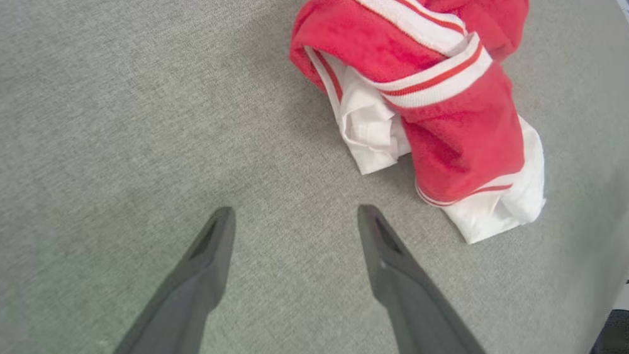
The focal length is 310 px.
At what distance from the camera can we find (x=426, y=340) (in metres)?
0.063

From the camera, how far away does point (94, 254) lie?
0.137m

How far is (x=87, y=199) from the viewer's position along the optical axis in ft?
0.458

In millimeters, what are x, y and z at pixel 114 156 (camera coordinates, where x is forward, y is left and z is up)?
(146, 98, 10)

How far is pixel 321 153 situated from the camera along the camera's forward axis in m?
0.184

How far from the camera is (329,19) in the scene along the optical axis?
14.4cm

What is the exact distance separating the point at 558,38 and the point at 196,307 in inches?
15.05

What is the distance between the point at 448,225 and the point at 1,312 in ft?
0.790

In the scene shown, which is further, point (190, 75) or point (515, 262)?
point (515, 262)

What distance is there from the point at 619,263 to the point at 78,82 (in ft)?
1.511

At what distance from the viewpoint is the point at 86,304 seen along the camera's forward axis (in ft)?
0.439

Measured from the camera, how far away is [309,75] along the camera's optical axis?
0.170m

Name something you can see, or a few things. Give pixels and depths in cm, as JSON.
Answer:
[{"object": "garment", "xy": [434, 90], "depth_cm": 14.6}]

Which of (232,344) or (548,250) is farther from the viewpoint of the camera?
(548,250)

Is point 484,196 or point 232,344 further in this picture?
point 484,196

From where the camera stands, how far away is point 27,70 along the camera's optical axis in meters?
0.139

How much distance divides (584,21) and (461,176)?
0.311 m

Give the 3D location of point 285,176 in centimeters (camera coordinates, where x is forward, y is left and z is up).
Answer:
(17.4, 1.7, 0.1)
